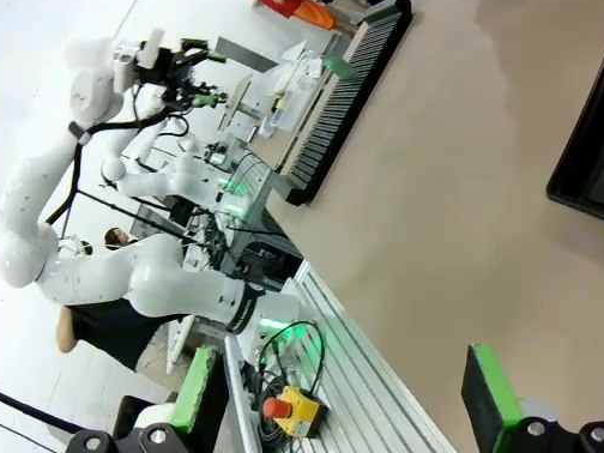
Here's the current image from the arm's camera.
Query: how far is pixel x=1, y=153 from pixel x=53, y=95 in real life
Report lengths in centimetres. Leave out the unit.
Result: 100.1
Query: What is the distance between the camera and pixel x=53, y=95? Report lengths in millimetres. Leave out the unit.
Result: 4304
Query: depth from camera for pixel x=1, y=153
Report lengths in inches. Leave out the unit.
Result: 171.1
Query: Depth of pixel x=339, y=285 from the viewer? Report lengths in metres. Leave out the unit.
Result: 0.598
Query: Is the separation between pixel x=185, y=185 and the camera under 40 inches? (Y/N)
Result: N
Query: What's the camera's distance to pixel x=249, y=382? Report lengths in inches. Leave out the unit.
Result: 41.5
